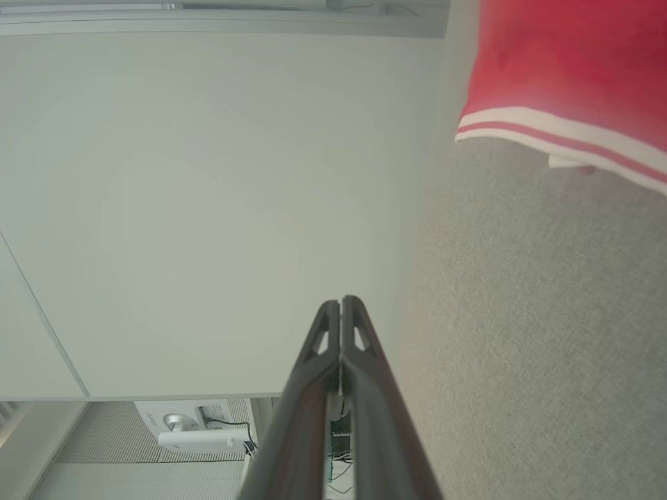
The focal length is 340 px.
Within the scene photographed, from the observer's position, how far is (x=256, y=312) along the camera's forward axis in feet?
2.770

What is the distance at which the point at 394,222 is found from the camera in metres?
0.755

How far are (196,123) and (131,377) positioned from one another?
28.24 inches

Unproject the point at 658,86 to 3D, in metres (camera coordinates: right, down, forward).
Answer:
(0.101, -0.051, 0.100)

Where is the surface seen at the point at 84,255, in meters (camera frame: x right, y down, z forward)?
(-0.542, 0.013, 0.743)

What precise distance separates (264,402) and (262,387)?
123 millimetres

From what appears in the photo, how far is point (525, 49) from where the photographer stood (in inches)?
5.90

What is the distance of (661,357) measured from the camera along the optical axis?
13.0 centimetres

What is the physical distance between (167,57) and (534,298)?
0.666 metres

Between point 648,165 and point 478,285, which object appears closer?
point 648,165

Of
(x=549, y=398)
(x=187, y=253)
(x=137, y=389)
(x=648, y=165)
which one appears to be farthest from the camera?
(x=137, y=389)

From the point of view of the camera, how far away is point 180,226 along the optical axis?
733 millimetres

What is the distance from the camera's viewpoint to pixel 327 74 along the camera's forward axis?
0.616 metres

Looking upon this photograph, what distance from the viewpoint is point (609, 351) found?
153mm

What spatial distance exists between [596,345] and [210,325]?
830mm

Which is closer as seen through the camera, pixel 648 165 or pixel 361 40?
pixel 648 165

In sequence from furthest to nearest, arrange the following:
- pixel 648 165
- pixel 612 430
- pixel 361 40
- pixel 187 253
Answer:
pixel 187 253 → pixel 361 40 → pixel 612 430 → pixel 648 165

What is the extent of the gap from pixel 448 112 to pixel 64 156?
69.9cm

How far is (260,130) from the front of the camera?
65.3 cm

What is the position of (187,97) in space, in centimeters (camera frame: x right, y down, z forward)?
(-26.3, -27.6, 61.7)

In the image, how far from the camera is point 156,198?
70.1cm

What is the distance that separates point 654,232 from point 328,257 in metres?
0.670

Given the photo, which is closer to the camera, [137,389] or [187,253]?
[187,253]
